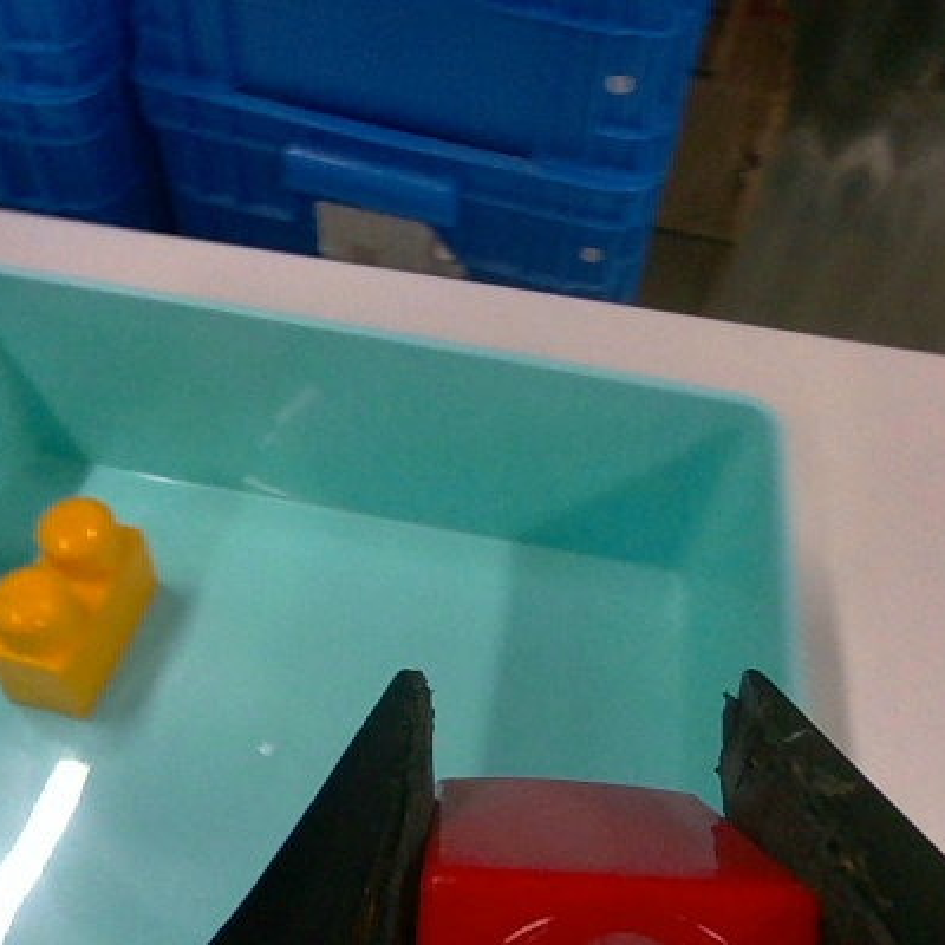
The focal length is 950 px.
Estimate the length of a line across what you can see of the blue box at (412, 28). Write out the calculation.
Actual span ≈ 31.3 cm
Opposite edges: (135, 28), (700, 28)
Span in pixels = 700 - 135 = 565 px
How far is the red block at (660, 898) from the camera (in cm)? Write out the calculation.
Actual span ≈ 3.2 cm
Opposite edges: (421, 898), (813, 898)
Span in pixels = 813 - 421 = 392 px
Depth = focal length * actual span / span in pixels = 950 * 3.2 / 392 = 7.8 cm
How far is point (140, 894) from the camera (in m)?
0.307
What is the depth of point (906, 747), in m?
0.369
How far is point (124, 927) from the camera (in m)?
0.300
